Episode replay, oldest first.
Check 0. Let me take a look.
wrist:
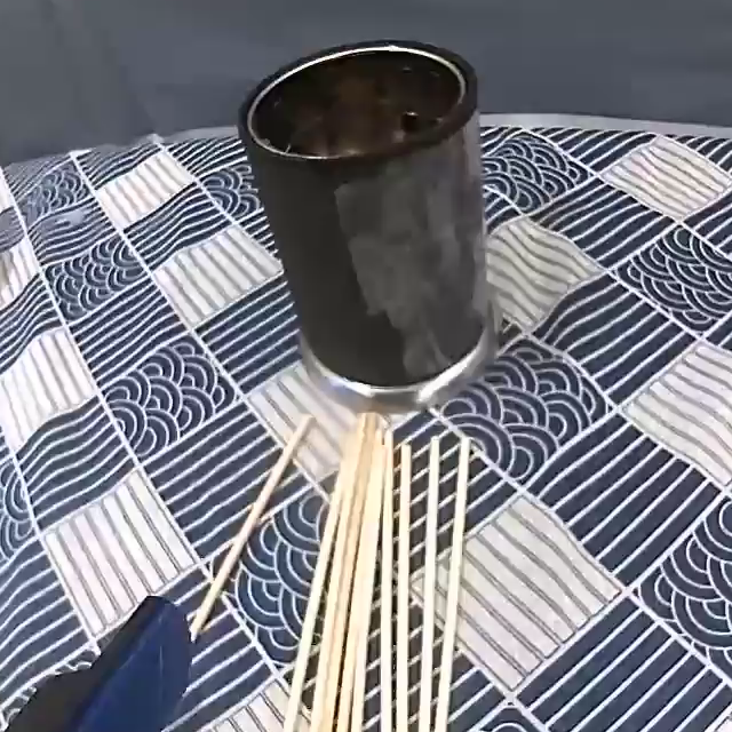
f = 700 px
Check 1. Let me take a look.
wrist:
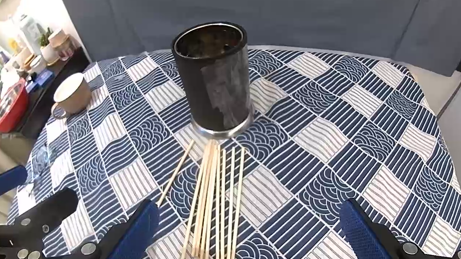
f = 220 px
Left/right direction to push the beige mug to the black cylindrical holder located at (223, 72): right.
